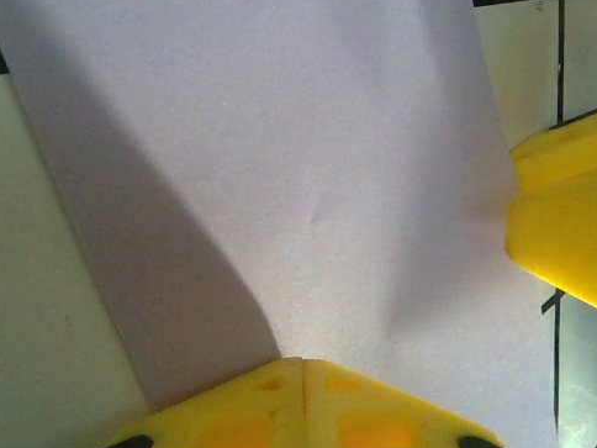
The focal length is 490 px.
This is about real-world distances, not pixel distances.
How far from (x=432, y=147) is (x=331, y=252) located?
0.037 metres

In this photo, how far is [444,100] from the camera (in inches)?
4.44

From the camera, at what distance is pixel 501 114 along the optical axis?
13.0 cm

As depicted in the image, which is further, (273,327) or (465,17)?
(465,17)

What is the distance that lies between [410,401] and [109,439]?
1.82 inches

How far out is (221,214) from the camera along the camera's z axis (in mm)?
80

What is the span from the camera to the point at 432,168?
114 mm

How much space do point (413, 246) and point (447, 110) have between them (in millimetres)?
33

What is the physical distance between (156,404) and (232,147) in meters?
0.043

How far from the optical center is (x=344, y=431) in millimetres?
72

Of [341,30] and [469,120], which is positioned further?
[469,120]

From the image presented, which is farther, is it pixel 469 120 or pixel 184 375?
pixel 469 120

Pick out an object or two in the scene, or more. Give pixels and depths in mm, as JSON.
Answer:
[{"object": "paper", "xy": [268, 93], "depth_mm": 81}]

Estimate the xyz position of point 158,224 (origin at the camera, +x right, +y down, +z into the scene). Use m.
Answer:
(-0.021, 0.000, 0.073)

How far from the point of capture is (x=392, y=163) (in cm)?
10.5

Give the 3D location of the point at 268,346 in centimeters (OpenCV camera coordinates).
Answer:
(-0.6, 2.3, 9.1)

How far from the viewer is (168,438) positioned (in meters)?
0.065

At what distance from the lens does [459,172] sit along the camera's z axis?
0.121m
